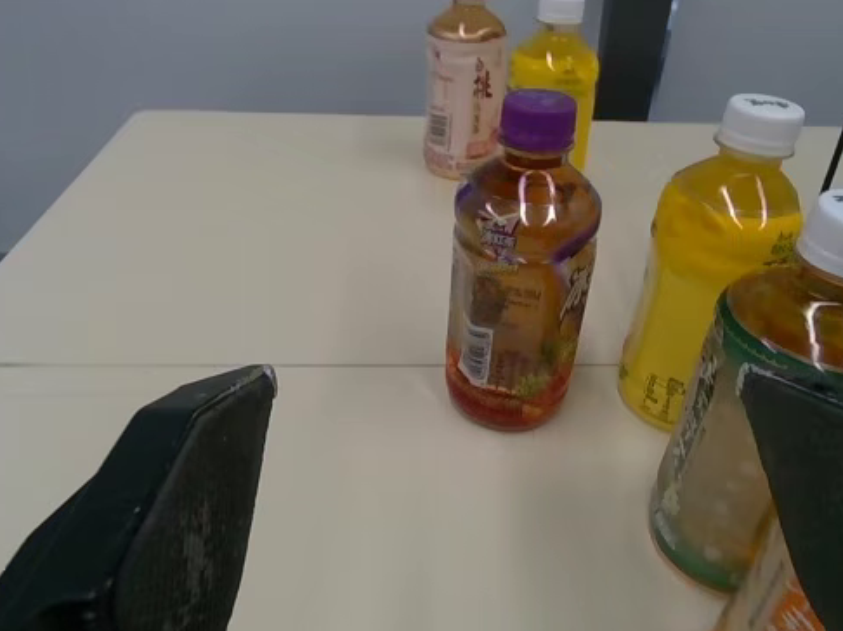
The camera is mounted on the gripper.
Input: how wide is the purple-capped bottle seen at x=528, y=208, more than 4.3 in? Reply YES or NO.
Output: NO
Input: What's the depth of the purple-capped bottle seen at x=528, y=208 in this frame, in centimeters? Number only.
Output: 26.4
